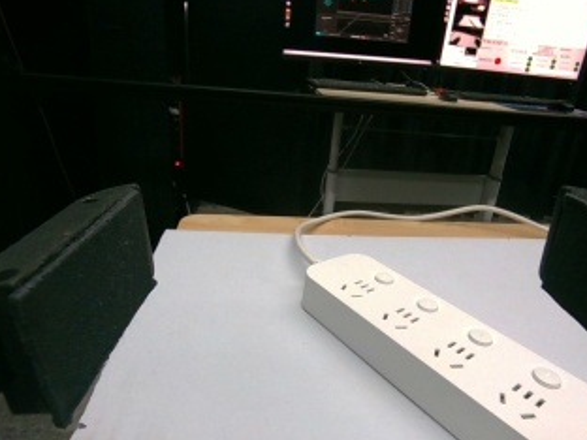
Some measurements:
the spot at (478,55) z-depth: 5 feet
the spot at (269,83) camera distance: 6 feet
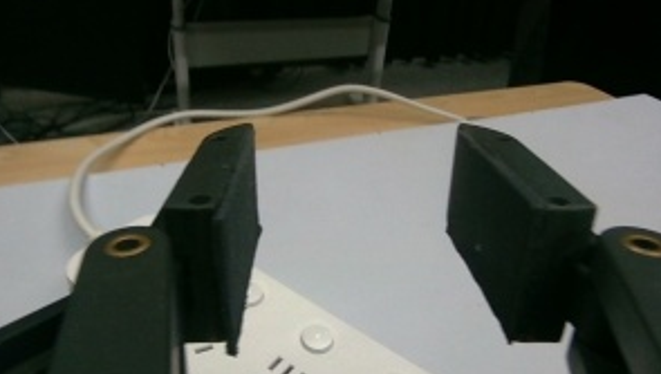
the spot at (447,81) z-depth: 8 feet
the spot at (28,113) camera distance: 6 feet
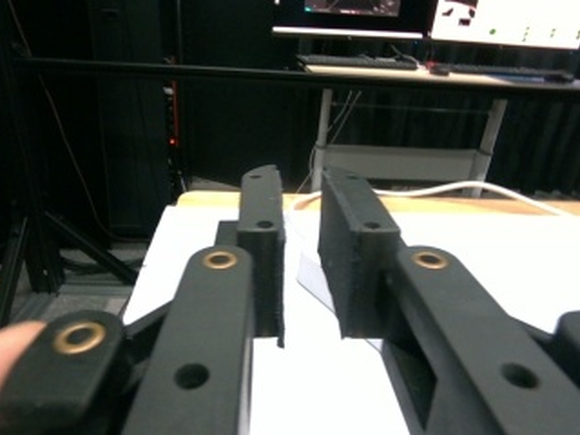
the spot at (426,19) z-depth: 5 feet
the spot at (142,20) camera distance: 4 feet
